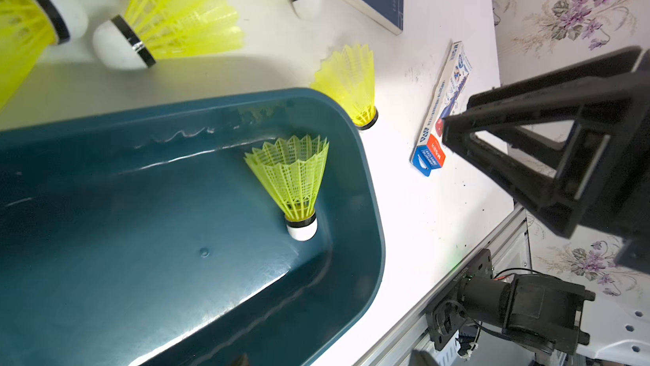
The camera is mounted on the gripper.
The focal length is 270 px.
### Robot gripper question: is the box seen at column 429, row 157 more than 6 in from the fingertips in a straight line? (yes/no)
yes

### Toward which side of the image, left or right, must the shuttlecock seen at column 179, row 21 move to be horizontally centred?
right

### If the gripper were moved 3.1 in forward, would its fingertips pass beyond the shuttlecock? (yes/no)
no

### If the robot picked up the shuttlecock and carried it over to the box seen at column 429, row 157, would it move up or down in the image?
down

